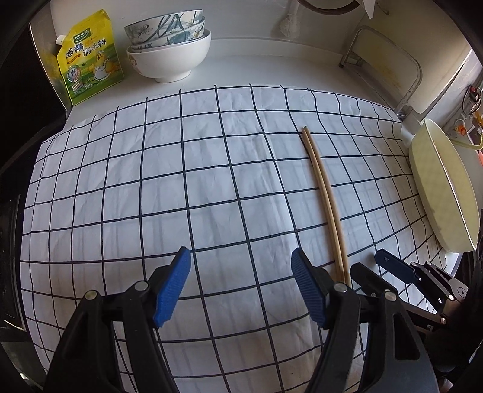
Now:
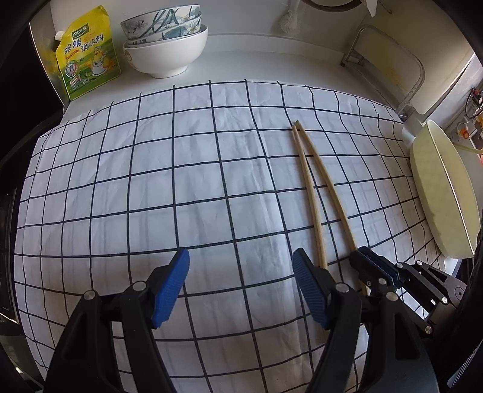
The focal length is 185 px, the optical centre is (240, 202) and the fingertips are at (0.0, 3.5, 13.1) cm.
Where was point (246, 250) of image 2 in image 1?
[259, 249]
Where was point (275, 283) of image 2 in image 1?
[287, 280]
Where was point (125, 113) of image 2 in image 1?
[131, 118]
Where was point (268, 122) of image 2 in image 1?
[273, 125]
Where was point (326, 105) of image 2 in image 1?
[328, 108]
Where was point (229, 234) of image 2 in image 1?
[242, 235]
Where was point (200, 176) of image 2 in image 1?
[212, 179]
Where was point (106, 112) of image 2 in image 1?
[111, 117]
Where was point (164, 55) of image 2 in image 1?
[169, 59]
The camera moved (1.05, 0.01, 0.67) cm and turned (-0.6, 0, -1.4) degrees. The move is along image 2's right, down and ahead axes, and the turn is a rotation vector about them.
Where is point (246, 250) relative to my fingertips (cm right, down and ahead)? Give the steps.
In image 1: (259, 249)
Lens distortion: small
Without the rotation = (259, 249) rotated by (0.6, 0, 1.4) degrees = (258, 247)
Shift in x = 258 − 246 = 12 px
Pixels from centre = 258 − 240 = 18 px
Depth = (focal length × move right − pixels from centre × move ahead) / shift = (185 × 1.05 − 18 × 0.67) / 12 = (194.25 − 12.06) / 12 = 182.19 / 12 = 15.2 cm
Right of the camera = (x − centre x) × depth / focal length = (246 − 240) × 15.2 / 185 = 0.5 cm
Down from the camera = (y − centre y) × depth / focal length = (250 − 202) × 15.2 / 185 = 3.9 cm
From the fingertips = (right, down, depth) − fingertips = (0.5, 3.9, 15.2) − (0.0, 3.5, 13.1) = (0.5, 0.4, 2.1) cm
Between the fingers? no
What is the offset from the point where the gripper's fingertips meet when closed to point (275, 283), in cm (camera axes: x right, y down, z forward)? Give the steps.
In image 1: (287, 280)
Lens distortion: too large to triangulate
Estimated depth ≈ 14.0 cm
Right of the camera ≈ 2.8 cm
Down from the camera ≈ 6.6 cm
From the fingertips = (right, down, depth) − fingertips = (2.8, 6.6, 14.0) − (0.0, 3.5, 13.1) = (2.8, 3.1, 0.9) cm
Between the fingers? no
